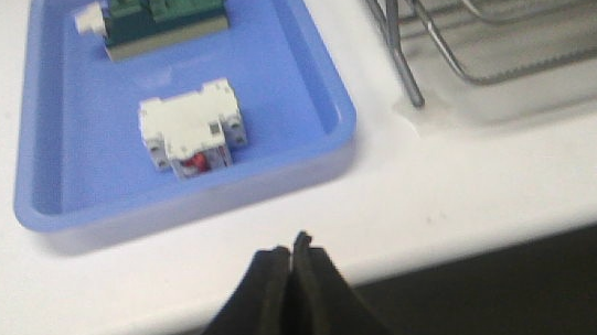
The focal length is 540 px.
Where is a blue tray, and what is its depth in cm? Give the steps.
Position in the image: (85, 168)
Edges: (22, 116), (320, 39)
Span in pixels = √((320 - 22)² + (116 - 39)²) = 308 px
Physical span ≈ 25.9 cm
Distance = focal length · physical span / span in pixels = 540 · 25.9 / 308 = 45.4 cm
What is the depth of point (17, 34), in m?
0.583
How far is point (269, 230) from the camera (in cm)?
38.4
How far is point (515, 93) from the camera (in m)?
0.432
